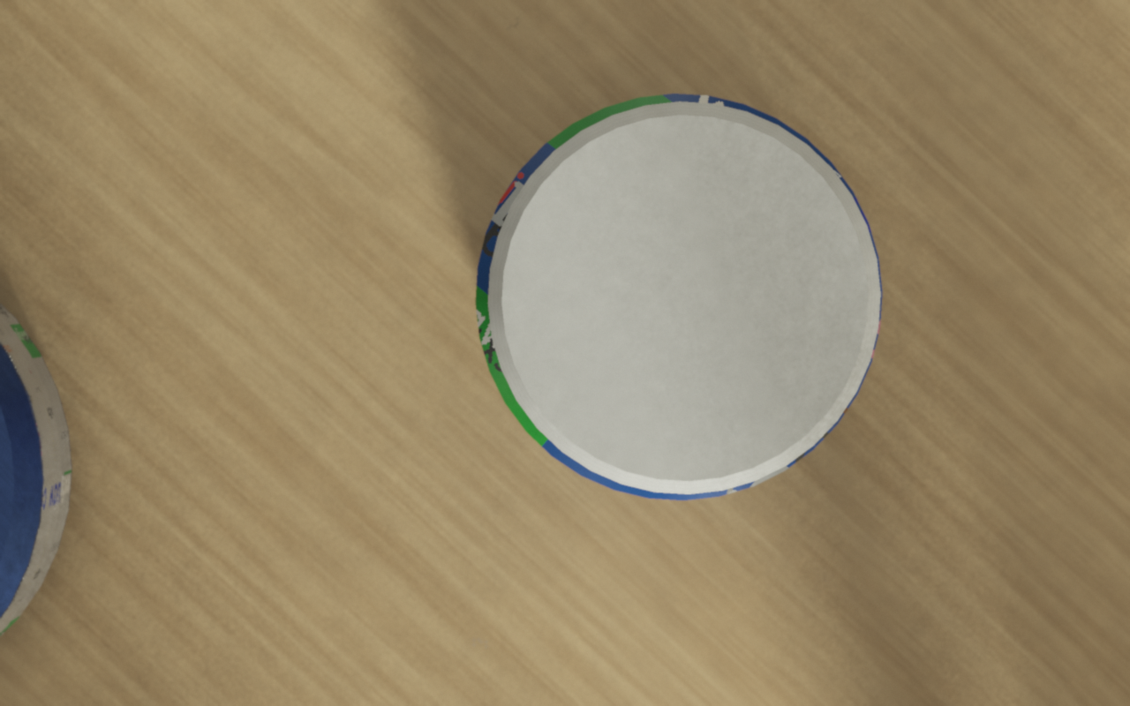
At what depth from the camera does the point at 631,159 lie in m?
0.371

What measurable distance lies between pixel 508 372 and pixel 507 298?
11 mm

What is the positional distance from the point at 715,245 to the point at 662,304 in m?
0.011

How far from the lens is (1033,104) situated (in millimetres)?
483

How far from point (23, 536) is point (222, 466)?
45 millimetres

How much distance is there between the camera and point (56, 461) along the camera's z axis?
46.7 cm

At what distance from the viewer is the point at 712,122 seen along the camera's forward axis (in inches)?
14.61

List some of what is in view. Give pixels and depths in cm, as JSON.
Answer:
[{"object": "jar", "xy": [679, 296], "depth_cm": 37.2}]

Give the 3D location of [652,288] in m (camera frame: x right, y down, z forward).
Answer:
(0.012, -0.009, 0.372)

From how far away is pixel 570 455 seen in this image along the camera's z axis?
0.374 m

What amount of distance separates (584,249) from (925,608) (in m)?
0.144

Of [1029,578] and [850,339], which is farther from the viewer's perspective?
[1029,578]

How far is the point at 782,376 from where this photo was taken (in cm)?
37.2

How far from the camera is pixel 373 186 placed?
1.585 feet

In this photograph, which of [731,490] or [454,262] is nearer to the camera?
[731,490]

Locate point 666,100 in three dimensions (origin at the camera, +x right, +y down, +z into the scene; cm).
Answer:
(1.5, -3.7, 39.0)

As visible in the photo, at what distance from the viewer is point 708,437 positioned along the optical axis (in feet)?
1.221
